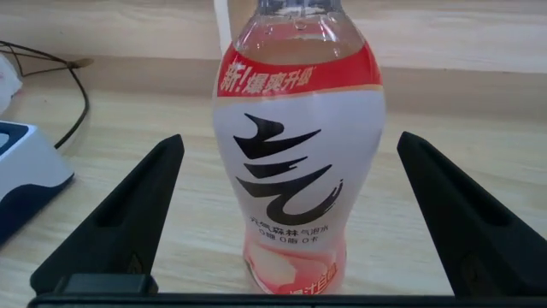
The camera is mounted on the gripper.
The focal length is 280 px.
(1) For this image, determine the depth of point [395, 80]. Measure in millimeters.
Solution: Point [395, 80] sits about 407 millimeters away.
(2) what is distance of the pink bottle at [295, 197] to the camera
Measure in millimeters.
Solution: Close to 97 millimeters.
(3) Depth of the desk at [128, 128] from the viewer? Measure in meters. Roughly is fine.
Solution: Close to 0.37 meters.
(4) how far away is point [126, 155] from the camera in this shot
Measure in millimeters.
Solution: 331 millimeters.
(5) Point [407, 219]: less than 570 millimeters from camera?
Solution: yes
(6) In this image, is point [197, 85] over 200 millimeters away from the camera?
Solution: yes
